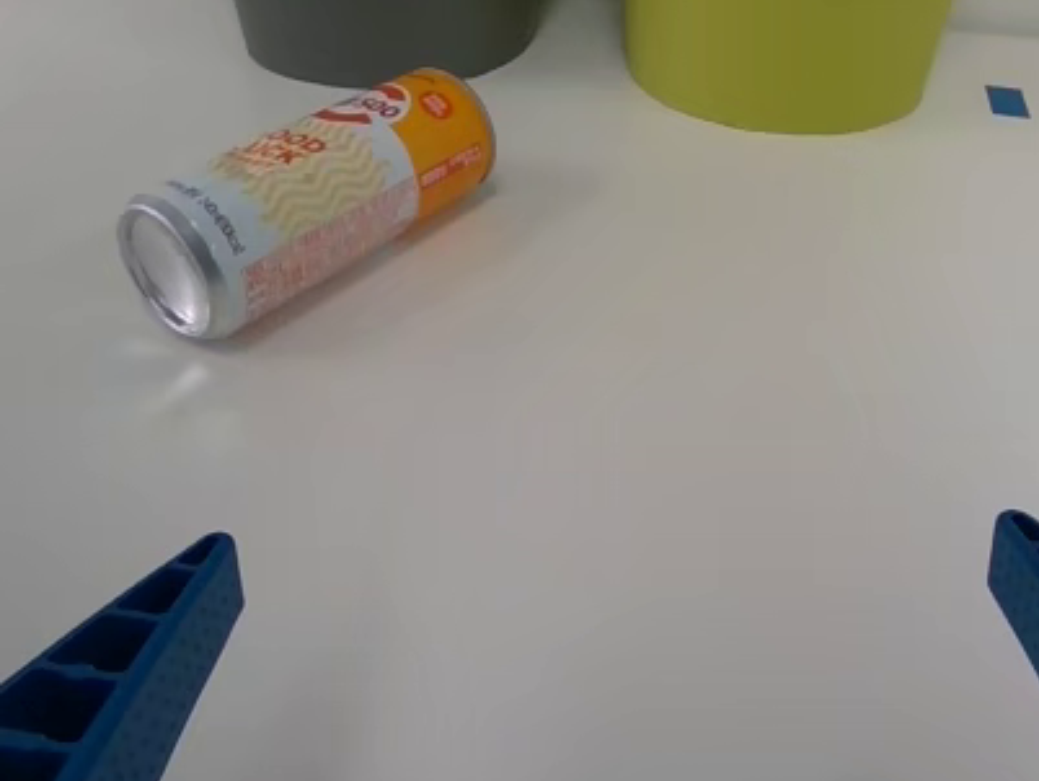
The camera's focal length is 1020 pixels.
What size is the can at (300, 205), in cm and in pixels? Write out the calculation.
Actual size ≈ 13.9 cm
Opposite edges: (138, 287), (484, 114)
Size in pixels = √((484 - 138)² + (287 - 114)²) = 387 px
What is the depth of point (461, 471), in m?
0.29
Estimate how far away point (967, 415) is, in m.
0.32
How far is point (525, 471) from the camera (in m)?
0.29
